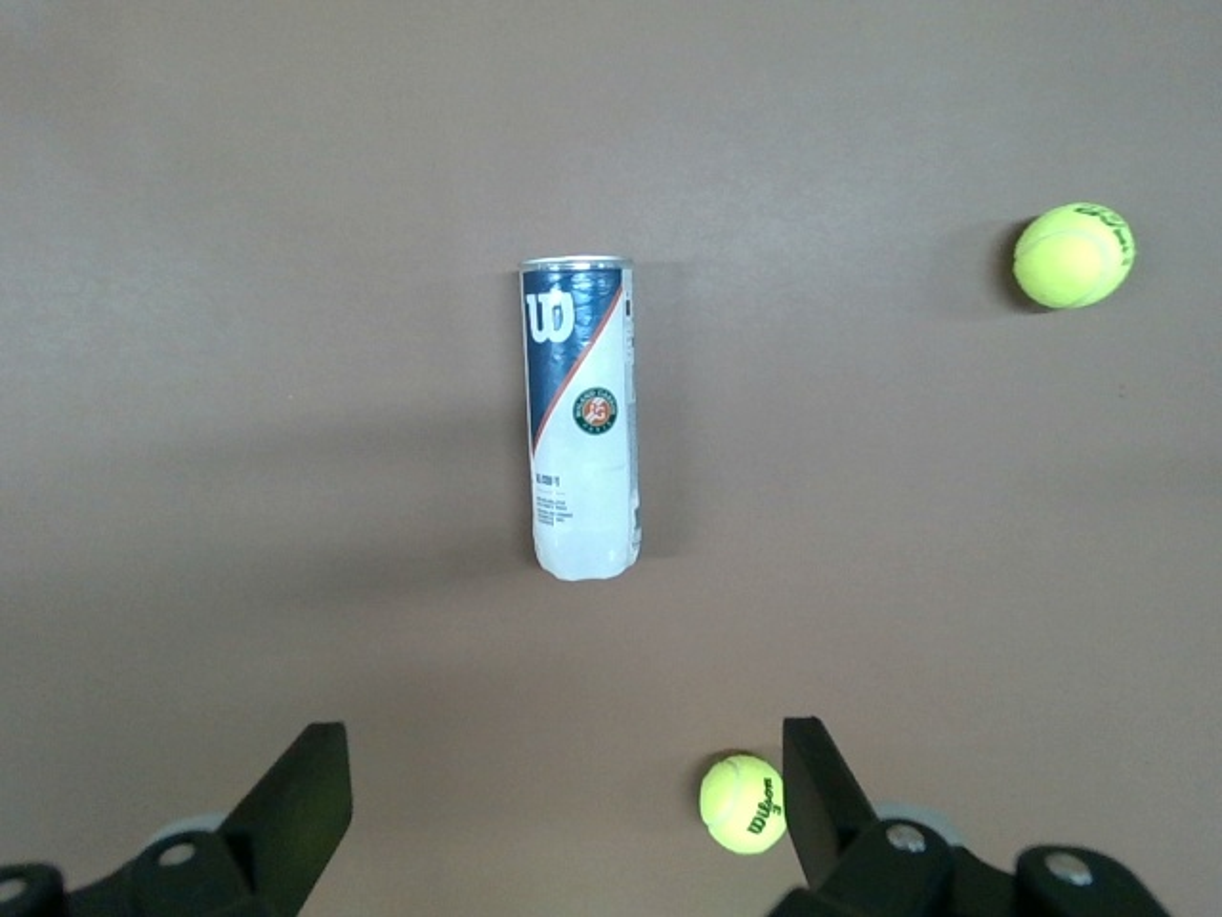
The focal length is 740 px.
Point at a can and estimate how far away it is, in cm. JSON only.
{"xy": [579, 344], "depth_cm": 45.4}
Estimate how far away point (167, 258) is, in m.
0.517
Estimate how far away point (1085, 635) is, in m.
0.568
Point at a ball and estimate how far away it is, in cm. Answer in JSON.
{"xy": [1075, 253], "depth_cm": 46.1}
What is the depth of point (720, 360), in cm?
52.9
